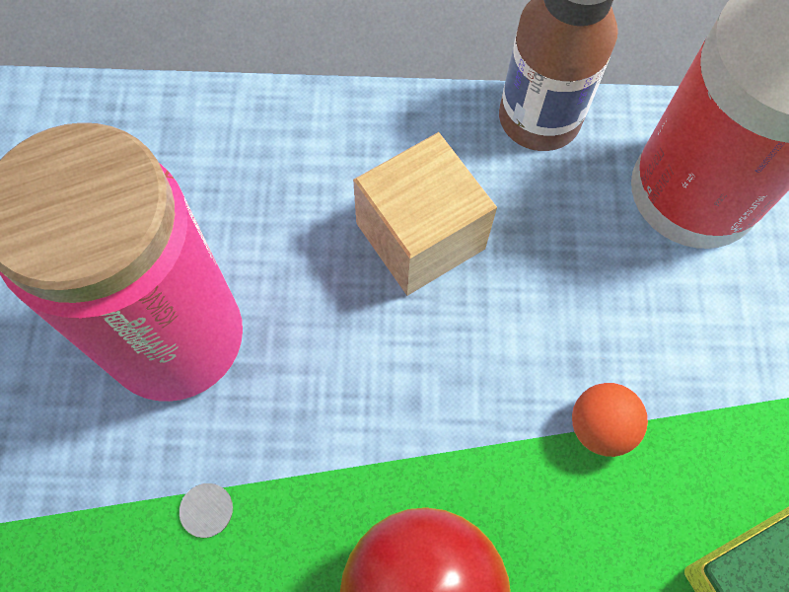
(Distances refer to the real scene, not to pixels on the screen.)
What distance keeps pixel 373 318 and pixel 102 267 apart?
165 mm

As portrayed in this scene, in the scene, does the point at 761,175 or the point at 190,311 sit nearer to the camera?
the point at 190,311

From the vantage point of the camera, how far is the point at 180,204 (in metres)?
0.273

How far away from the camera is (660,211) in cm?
39.2

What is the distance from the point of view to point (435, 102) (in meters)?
0.433

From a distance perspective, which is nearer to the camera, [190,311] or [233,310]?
[190,311]

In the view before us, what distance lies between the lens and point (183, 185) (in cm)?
41.2

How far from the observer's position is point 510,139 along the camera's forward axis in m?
0.425

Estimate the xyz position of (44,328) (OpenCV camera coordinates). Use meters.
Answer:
(-0.170, 0.016, 0.382)

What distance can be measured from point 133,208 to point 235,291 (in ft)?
0.466

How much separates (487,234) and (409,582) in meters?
0.171

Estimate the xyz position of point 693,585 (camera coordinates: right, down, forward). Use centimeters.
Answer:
(12.9, 12.4, 33.8)

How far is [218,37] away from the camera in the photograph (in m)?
0.669

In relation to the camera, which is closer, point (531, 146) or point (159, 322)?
point (159, 322)

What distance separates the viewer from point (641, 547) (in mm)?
348

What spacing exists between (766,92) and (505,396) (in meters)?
0.170

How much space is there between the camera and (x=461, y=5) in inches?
24.64
